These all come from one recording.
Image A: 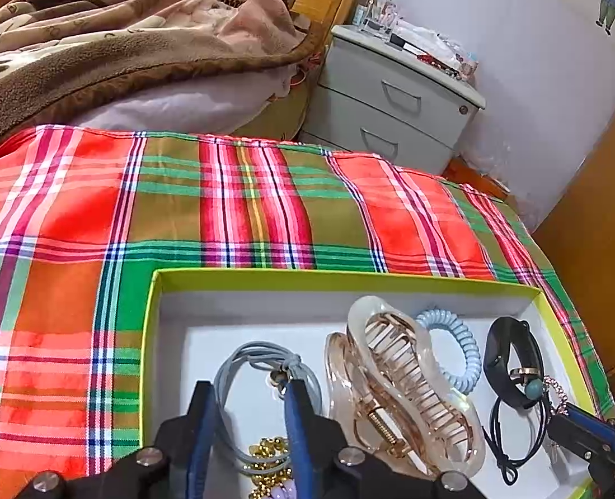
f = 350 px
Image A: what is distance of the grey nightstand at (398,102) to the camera 31.0 inches
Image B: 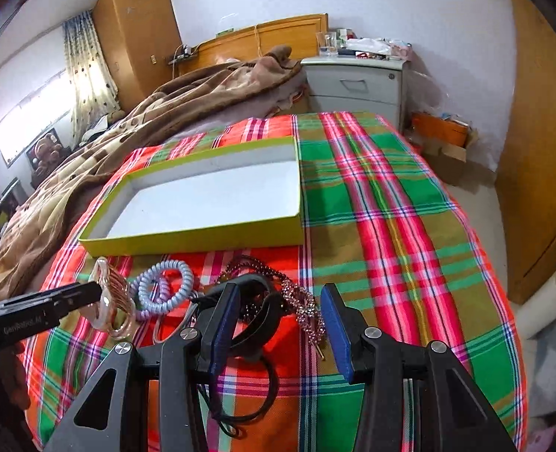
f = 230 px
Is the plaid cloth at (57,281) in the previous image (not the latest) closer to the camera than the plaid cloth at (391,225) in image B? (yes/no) yes
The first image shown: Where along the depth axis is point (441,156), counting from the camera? 33.0 inches
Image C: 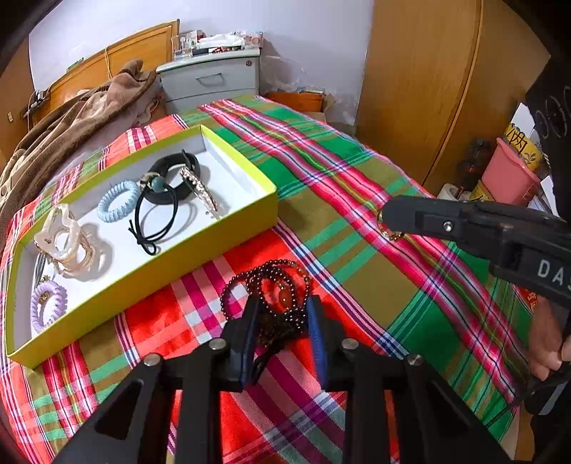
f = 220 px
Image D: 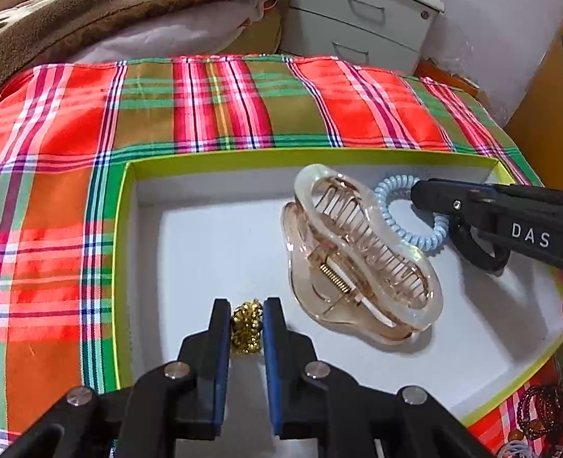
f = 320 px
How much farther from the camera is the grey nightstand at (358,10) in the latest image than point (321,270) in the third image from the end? 19.7 inches
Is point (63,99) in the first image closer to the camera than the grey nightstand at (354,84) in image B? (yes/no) yes
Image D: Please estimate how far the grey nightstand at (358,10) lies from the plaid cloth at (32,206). 33.4 inches
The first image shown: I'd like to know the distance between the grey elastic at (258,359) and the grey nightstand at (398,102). 31.8 inches
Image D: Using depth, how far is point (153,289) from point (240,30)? 25.5 inches
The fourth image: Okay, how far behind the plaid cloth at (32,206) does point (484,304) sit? 1.2 inches
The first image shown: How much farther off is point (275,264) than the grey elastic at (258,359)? 1.9 inches
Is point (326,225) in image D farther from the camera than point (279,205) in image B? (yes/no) no
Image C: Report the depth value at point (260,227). 6.1 inches
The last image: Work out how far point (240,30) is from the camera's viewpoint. 23.4 inches
